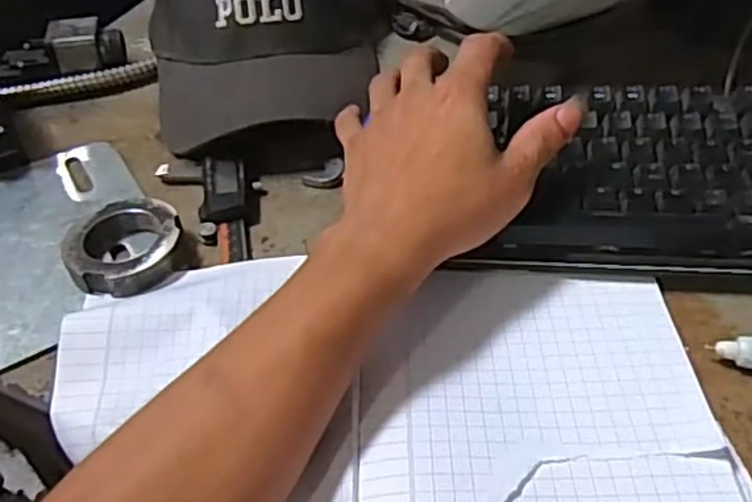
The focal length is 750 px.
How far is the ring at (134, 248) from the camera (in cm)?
42.7
